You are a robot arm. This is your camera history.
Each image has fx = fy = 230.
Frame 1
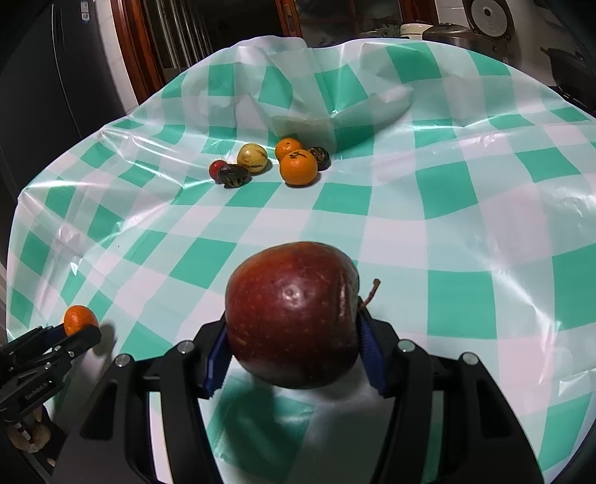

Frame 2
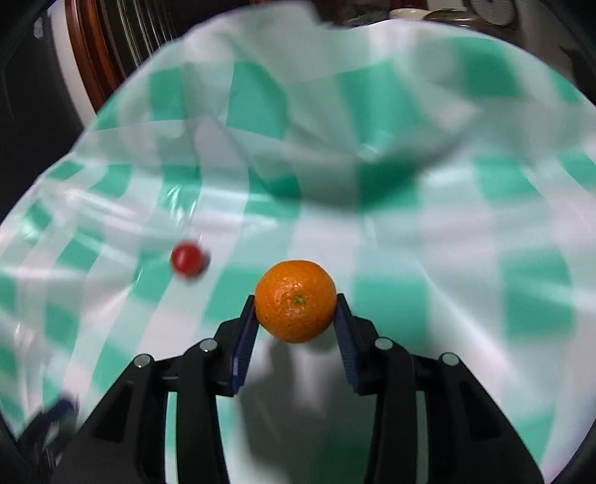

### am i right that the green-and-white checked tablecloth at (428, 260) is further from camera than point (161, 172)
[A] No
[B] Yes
[A] No

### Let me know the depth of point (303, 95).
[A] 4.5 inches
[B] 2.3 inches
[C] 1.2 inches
[A] 4.5 inches

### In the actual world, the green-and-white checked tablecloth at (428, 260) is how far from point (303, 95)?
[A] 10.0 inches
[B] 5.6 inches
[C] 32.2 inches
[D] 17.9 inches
[B] 5.6 inches

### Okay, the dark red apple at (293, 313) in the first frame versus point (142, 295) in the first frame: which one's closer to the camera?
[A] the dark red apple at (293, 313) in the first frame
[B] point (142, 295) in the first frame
[A] the dark red apple at (293, 313) in the first frame

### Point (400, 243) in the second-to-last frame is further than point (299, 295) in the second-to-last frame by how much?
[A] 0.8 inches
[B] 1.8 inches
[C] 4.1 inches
[C] 4.1 inches

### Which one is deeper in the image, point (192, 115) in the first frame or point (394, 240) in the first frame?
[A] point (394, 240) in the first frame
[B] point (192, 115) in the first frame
[B] point (192, 115) in the first frame

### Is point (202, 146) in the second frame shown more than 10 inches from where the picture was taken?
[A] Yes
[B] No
[B] No

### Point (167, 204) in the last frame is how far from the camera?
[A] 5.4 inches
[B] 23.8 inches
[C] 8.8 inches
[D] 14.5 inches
[C] 8.8 inches

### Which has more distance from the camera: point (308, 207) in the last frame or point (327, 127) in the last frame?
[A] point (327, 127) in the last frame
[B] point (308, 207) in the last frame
[B] point (308, 207) in the last frame

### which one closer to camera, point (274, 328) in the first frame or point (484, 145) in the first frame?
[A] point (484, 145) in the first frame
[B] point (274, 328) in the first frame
[B] point (274, 328) in the first frame

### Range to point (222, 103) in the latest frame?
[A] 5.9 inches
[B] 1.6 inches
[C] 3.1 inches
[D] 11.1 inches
[A] 5.9 inches

